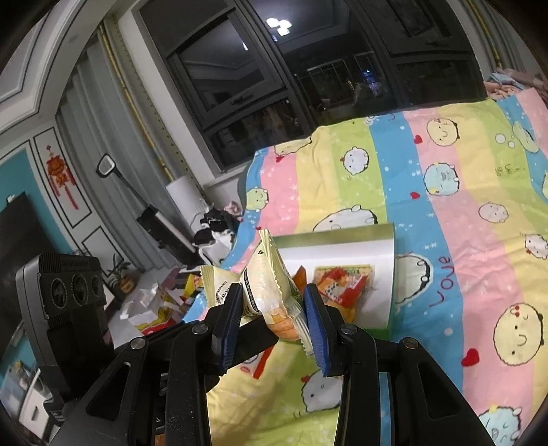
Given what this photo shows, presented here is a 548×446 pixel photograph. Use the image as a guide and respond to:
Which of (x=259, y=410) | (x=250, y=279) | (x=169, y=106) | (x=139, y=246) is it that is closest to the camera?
(x=250, y=279)

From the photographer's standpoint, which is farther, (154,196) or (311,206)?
(154,196)

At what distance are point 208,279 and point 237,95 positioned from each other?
1.274 meters

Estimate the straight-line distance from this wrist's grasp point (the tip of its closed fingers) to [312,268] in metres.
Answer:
0.311

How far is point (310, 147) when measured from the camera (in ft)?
1.960

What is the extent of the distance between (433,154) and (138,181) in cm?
176.3

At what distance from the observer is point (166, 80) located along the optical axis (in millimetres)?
1006

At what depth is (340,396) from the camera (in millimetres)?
196

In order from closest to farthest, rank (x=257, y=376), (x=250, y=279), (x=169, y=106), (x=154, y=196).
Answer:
(x=250, y=279), (x=257, y=376), (x=169, y=106), (x=154, y=196)

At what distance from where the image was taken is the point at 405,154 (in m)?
0.450

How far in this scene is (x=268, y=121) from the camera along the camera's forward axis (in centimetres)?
116.9

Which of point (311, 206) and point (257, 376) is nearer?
point (257, 376)

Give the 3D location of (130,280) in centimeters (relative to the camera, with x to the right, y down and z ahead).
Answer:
(-152.8, 48.8, 187.8)

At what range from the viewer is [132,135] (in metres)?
1.124

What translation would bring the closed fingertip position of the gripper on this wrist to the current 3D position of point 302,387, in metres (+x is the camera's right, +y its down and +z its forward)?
(0.040, 0.170, 0.103)

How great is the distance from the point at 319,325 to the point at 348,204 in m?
0.513

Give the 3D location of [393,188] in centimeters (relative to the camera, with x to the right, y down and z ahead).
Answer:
(31.7, -12.3, 47.9)

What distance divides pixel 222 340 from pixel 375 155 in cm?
57.3

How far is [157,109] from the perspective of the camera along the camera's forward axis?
1.110m

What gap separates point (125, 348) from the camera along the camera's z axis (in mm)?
59

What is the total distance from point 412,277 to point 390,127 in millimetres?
426

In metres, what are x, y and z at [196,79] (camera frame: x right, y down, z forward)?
(-0.499, -1.023, 1.050)

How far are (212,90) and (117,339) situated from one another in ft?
6.658

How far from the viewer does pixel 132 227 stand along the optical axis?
68.07 inches

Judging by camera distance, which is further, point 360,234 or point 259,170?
point 259,170

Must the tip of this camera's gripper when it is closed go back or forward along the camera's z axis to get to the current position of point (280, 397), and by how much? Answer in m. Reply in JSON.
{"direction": "forward", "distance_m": 0.099}

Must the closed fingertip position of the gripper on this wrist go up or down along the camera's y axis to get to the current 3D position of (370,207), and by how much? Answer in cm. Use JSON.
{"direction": "up", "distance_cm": 10.9}
